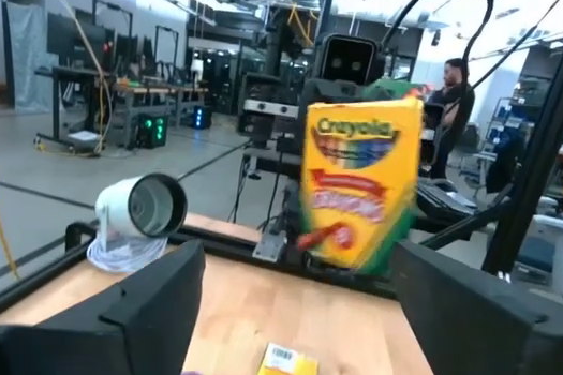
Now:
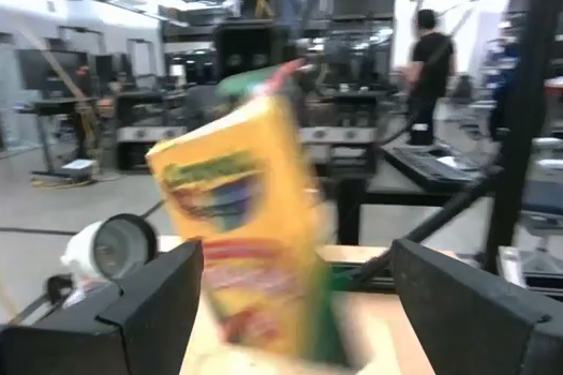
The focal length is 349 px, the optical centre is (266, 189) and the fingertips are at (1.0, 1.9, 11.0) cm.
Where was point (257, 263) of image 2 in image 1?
[360, 194]
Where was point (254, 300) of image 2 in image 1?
[345, 219]
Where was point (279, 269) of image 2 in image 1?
[374, 202]
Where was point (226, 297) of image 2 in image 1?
[322, 214]
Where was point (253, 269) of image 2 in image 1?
[354, 198]
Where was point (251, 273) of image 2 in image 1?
[351, 201]
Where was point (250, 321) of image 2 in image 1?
[335, 233]
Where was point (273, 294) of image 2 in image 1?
[362, 217]
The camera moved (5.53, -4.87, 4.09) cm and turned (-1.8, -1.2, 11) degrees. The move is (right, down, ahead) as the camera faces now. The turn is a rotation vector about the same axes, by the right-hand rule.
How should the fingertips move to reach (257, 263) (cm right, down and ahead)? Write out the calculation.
Same point in image 1: (360, 194)
Lens distortion: small
Without the rotation = (360, 194) rotated by (1.8, 1.2, -11) degrees = (366, 164)
Parallax in x = 366 - 257 = 109 px
Pixels from centre = 366 - 266 = 100 px
Depth = (focal length * move right - pixels from centre * move ahead) / parallax = (349 * 5.53 - 100 * 4.09) / 109 = (1929.97 - 409) / 109 = 1520.97 / 109 = 14.0 cm
Right of the camera = (x - centre x) * depth / focal length = (257 - 266) * 14.0 / 349 = -0.4 cm
Down from the camera = (y - centre y) * depth / focal length = (263 - 189) * 14.0 / 349 = 3.0 cm
Offset = (right, down, depth) - fingertips = (-0.4, 3.0, 14.0) - (1.0, 1.9, 11.0) = (-1.4, 1.1, 3.0) cm
Between the fingers? no
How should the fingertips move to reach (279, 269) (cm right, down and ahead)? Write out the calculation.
Same point in image 1: (374, 202)
Lens distortion: small
Without the rotation = (374, 202) rotated by (1.8, 1.2, -11) degrees = (381, 169)
Parallax in x = 381 - 279 = 102 px
Pixels from centre = 381 - 266 = 115 px
Depth = (focal length * move right - pixels from centre * move ahead) / parallax = (349 * 5.53 - 115 * 4.09) / 102 = (1929.97 - 470.35) / 102 = 1459.62 / 102 = 14.3 cm
Right of the camera = (x - centre x) * depth / focal length = (279 - 266) * 14.3 / 349 = 0.5 cm
Down from the camera = (y - centre y) * depth / focal length = (269 - 189) * 14.3 / 349 = 3.3 cm
Offset = (right, down, depth) - fingertips = (0.5, 3.3, 14.3) - (1.0, 1.9, 11.0) = (-0.5, 1.4, 3.3) cm
Between the fingers? no
